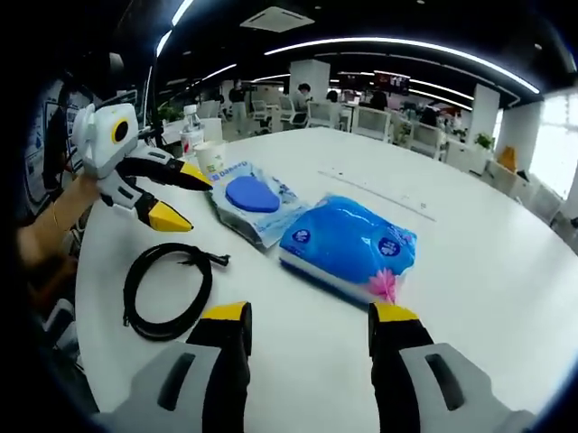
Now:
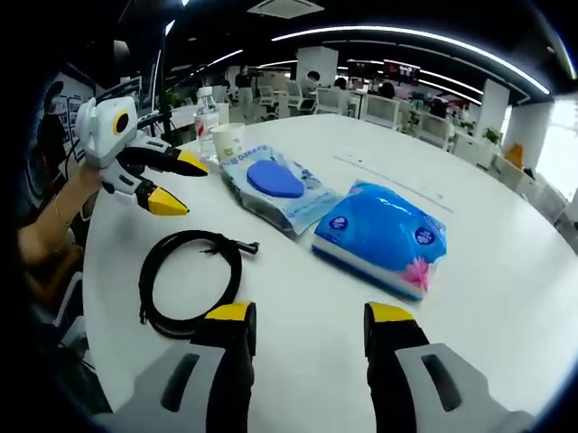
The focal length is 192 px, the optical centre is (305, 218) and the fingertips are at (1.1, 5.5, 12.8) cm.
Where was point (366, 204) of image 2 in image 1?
[328, 216]
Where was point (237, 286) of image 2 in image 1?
[208, 295]
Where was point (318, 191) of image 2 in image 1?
[292, 205]
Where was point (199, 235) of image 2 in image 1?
[177, 248]
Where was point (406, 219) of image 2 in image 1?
[368, 230]
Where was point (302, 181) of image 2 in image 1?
[279, 196]
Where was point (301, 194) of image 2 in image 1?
[276, 208]
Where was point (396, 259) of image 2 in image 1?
[359, 271]
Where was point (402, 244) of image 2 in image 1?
[365, 256]
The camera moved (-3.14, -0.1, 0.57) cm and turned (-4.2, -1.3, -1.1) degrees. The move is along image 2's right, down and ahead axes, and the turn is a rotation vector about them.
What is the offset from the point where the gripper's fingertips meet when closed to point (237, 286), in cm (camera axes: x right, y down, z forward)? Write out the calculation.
Match in image 1: (208, 295)
Lens distortion: too large to triangulate
Depth ≈ 15.6 cm
Right of the camera ≈ -6.0 cm
Down from the camera ≈ 6.0 cm
Offset = (right, down, depth) − fingertips = (-6.0, 6.0, 15.6) − (1.1, 5.5, 12.8) = (-7.1, 0.5, 2.8) cm
Between the fingers? no
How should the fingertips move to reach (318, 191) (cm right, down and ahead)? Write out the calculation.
Match in image 1: (292, 205)
Lens distortion: small
Without the rotation = (292, 205) rotated by (4.2, 1.3, 1.1) degrees = (297, 191)
Parallax in x = 297 − 318 = -21 px
Pixels from centre = 297 − 305 = -8 px
Depth = (focal length × move right − pixels from centre × move ahead) ÷ parallax = (192 × (-3.14) − (-8) × 0.57) ÷ (-21) = (-602.88 − (-4.56)) ÷ (-21) = -598.32 ÷ (-21) = 28.5 cm
Right of the camera = (x − centre x) × depth ÷ focal length = (318 − 305) × 28.5 ÷ 192 = 1.9 cm
Down from the camera = (y − centre y) × depth ÷ focal length = (191 − 218) × 28.5 ÷ 192 = -4.0 cm
Offset = (right, down, depth) − fingertips = (1.9, -4.0, 28.5) − (1.1, 5.5, 12.8) = (0.8, -9.5, 15.7) cm
Between the fingers? no
